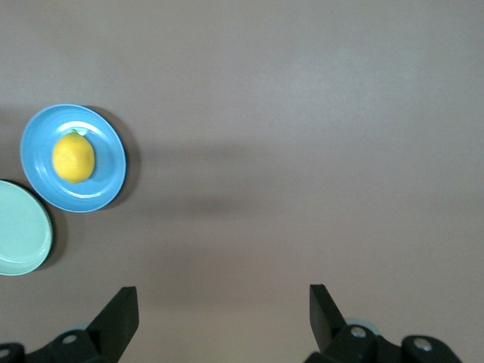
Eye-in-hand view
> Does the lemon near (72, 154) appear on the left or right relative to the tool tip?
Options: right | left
left
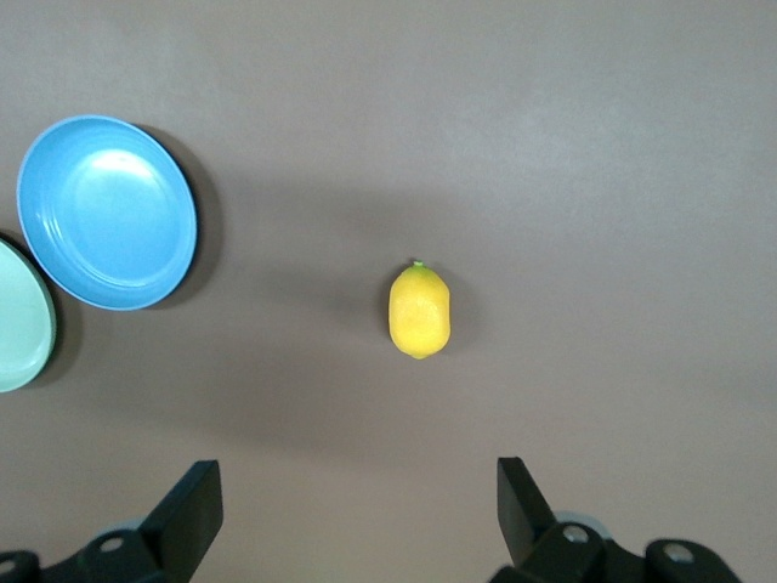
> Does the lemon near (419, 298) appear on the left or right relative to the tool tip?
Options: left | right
right
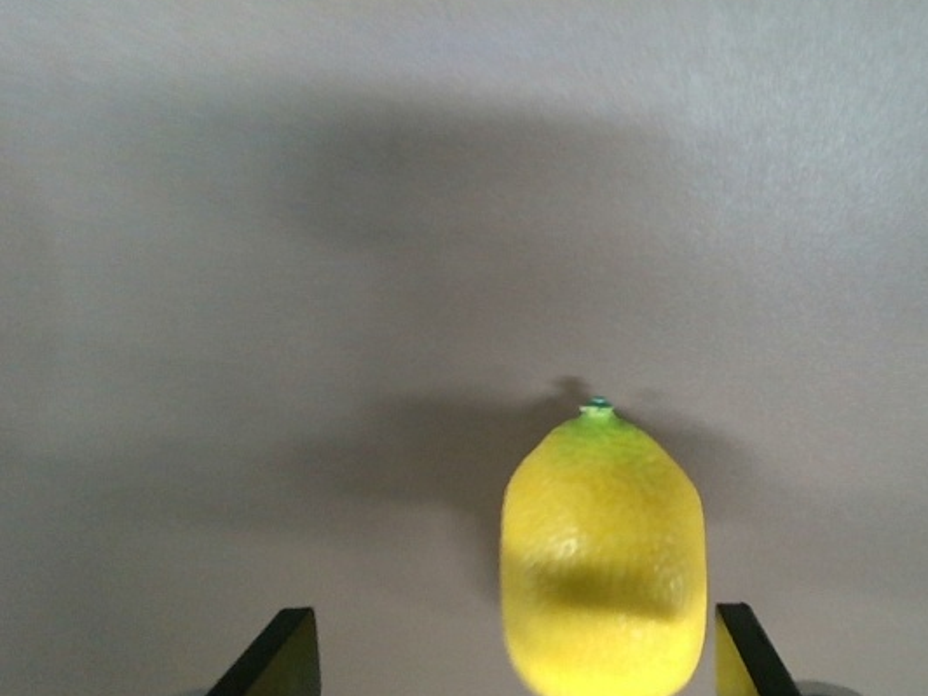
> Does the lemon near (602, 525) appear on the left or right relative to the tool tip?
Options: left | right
right
